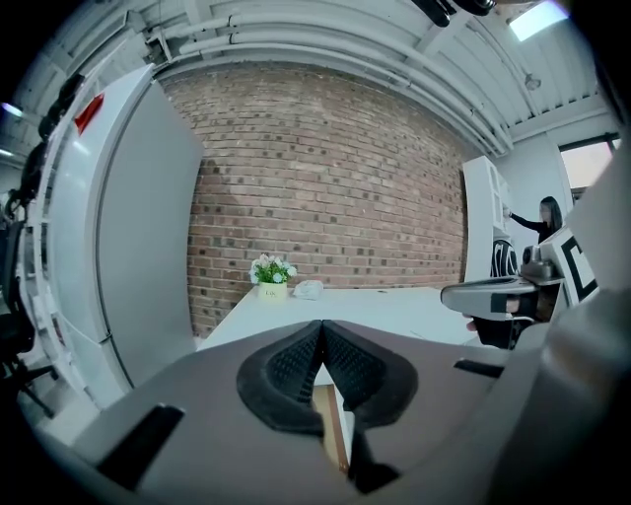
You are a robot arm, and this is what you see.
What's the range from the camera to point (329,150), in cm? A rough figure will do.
79 centimeters

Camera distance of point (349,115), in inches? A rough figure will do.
31 inches

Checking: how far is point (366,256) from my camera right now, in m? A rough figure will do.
0.87 meters

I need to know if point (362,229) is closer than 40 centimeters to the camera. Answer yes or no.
no

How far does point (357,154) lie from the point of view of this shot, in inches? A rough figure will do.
32 inches

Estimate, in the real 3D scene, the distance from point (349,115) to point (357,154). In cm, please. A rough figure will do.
32 centimeters

